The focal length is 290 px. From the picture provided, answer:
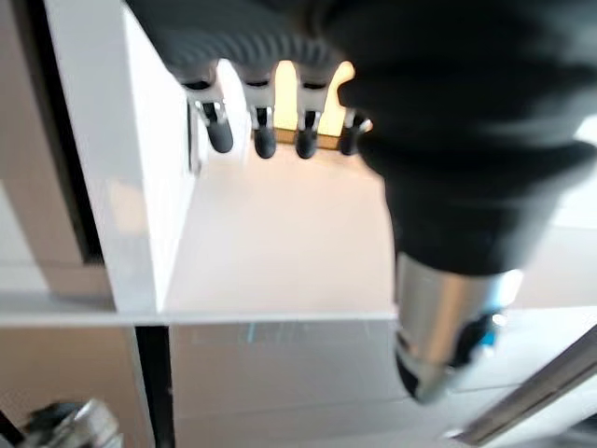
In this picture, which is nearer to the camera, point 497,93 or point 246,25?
point 497,93

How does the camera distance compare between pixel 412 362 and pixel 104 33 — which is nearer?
pixel 412 362

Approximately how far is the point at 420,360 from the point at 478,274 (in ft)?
0.11

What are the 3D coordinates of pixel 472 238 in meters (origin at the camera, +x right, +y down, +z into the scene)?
(0.034, 0.000, 0.060)

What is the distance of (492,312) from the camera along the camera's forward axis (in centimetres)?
7.0

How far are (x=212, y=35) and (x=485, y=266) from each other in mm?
85

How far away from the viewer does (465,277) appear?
0.07 m

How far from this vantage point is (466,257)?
2.48 inches

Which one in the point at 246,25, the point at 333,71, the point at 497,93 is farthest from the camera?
the point at 333,71

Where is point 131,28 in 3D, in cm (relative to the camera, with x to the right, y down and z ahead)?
(-8.7, -10.7, 14.6)

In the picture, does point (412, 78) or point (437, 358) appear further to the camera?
point (437, 358)

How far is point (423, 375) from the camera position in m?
0.09

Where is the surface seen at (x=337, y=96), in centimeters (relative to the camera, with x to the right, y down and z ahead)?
(0.8, -3.5, 7.1)

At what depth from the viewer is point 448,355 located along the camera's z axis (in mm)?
78

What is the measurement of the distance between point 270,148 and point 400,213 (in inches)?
5.46

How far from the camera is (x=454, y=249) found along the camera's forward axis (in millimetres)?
63

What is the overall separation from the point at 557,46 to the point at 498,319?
0.191 ft

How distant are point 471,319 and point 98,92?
0.20m

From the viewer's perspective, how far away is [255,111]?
0.16m

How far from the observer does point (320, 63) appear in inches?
3.70

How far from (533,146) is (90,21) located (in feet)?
0.60

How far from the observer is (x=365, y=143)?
69 mm

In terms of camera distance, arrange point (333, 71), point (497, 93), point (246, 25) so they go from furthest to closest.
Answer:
point (333, 71)
point (246, 25)
point (497, 93)
